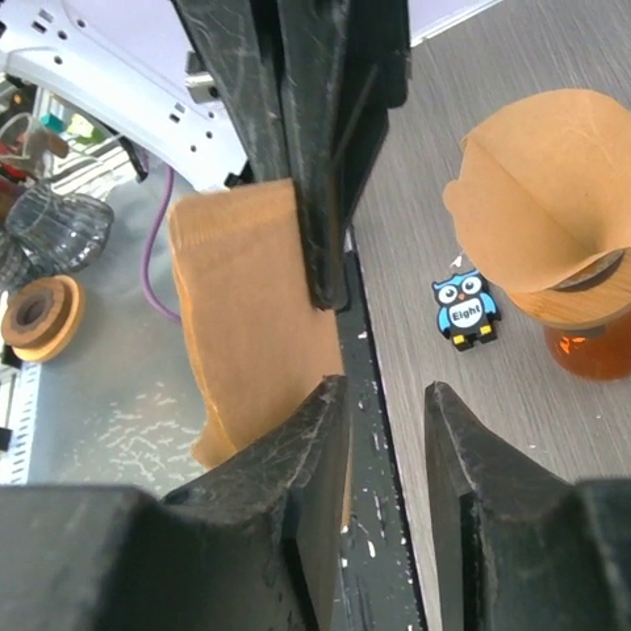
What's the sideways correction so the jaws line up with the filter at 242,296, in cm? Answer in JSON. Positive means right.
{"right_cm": -2.7}
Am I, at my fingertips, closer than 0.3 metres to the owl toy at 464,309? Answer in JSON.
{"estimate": false}
